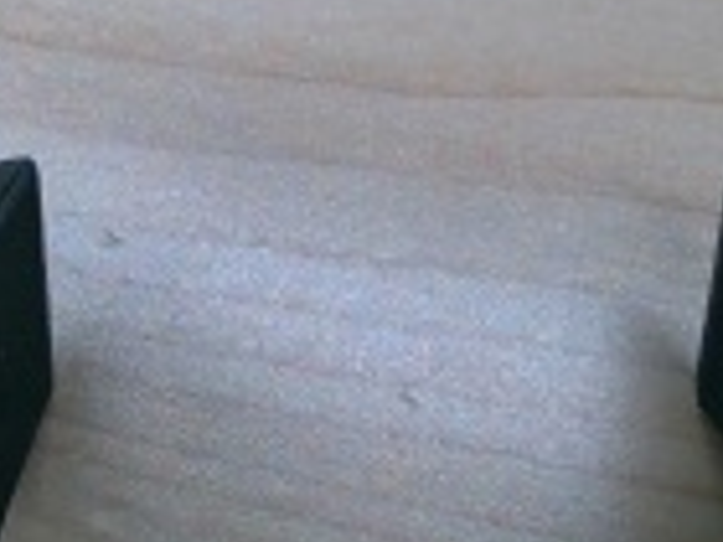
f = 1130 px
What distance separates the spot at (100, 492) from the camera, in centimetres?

10.5 cm

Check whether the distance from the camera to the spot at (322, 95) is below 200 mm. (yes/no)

yes

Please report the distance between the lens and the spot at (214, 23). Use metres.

0.127 m

